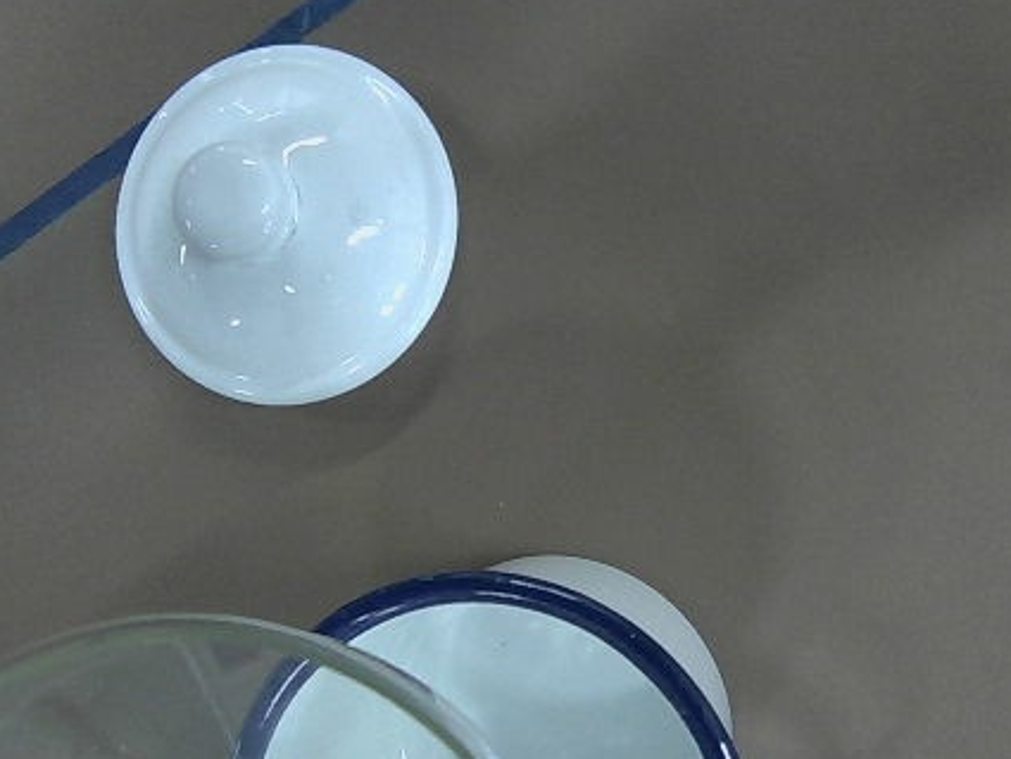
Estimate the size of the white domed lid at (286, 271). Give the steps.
Real size ≈ 10.4 cm
Opposite edges: (286, 46), (286, 403)
Apparent size = 403 − 46 = 357 px
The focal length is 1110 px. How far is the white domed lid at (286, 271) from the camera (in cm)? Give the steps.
Distance from the camera = focal length × real size / apparent size = 1110 × 10.4 / 357 = 32.3 cm
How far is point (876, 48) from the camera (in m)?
0.30
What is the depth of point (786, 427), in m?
0.30
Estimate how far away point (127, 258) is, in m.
0.33
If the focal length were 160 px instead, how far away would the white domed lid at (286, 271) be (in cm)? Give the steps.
Distance from the camera = focal length × real size / apparent size = 160 × 10.4 / 357 = 4.7 cm
